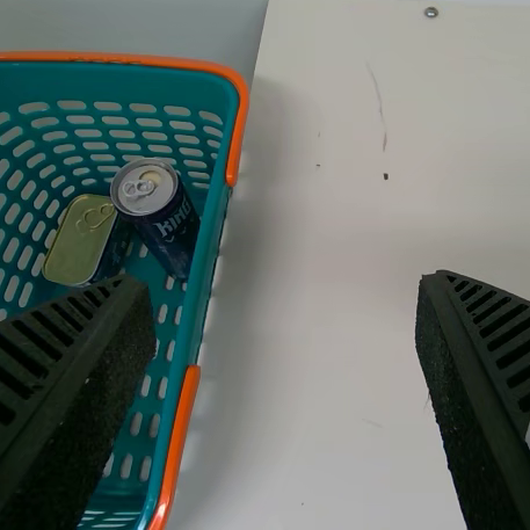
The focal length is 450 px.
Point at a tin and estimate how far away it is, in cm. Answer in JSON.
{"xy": [87, 251], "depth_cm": 44.7}
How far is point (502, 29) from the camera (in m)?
0.46
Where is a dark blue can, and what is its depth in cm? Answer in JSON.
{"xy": [149, 196], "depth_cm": 36.1}
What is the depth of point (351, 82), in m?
0.43
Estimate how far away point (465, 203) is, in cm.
37.3
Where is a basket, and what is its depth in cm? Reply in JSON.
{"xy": [43, 124], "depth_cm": 44.0}
